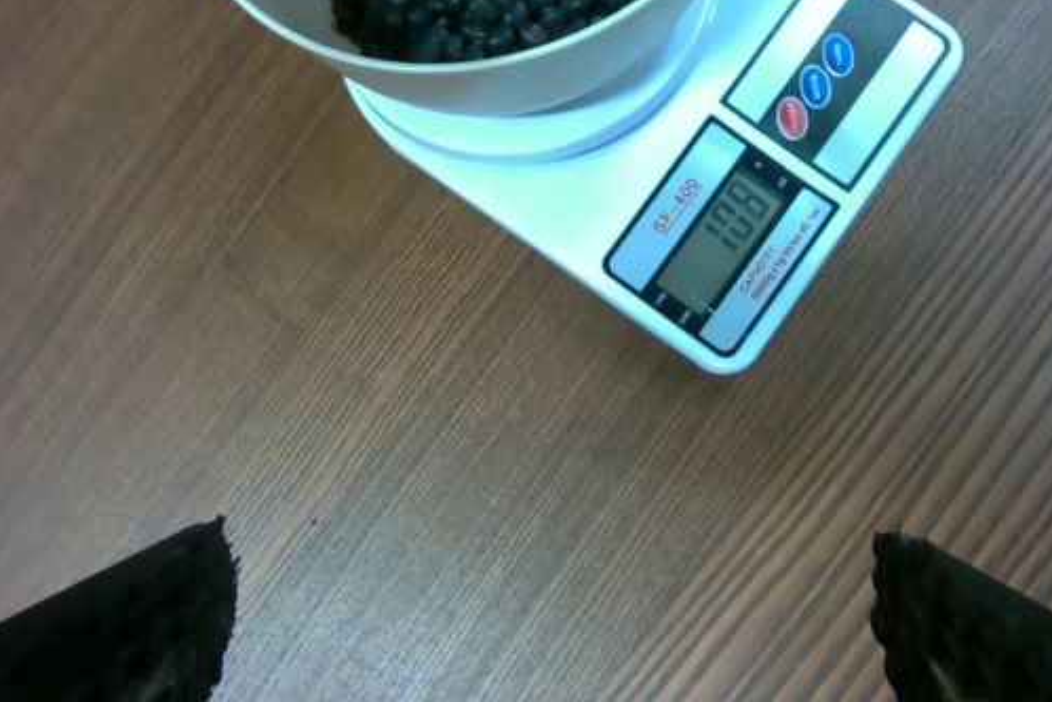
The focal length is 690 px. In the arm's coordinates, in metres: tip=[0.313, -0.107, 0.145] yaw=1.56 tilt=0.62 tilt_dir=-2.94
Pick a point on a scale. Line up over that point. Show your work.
Scale: pixel (686, 184)
Going straight down, the gripper lands at: (628, 482)
Gap right in the image: about 0.022 m
Gap up in the image: about 0.104 m
Image right, in the arm's axes = (cos(yaw), sin(yaw)) = (cos(1.56), sin(1.56)) = (0.011, 1.000)
Image up, in the arm's axes = (-sin(yaw), cos(yaw)) = (-1.000, 0.011)
Move = gap right * image right + gap up * image up = 0.022 * (0.011, 1.000) + 0.104 * (-1.000, 0.011) = (-0.104, 0.023) m
Target = tip + move = (0.313, -0.107) + (-0.104, 0.023) = (0.209, -0.084) m
Distance to move = sqrt((-0.104)^2 + 0.023^2) = 0.107 m
Lined up to begin with (within 0.02 m)? 0.107 >= 0.02, so no
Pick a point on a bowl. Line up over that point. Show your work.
Bowl: pixel (517, 83)
Going straight down, the gripper lands at: (628, 482)
Gap right in the image: about -0.024 m
Gap up in the image: about 0.109 m
Image right, in the arm's axes = (cos(yaw), sin(yaw)) = (cos(1.56), sin(1.56)) = (0.011, 1.000)
Image up, in the arm's axes = (-sin(yaw), cos(yaw)) = (-1.000, 0.011)
Move = gap right * image right + gap up * image up = -0.024 * (0.011, 1.000) + 0.109 * (-1.000, 0.011) = (-0.109, -0.023) m
Target = tip + move = (0.313, -0.107) + (-0.109, -0.023) = (0.204, -0.130) m
Distance to move = sqrt((-0.109)^2 + (-0.023)^2) = 0.111 m
Lined up to begin with (within 0.02 m)? 0.111 >= 0.02, so no
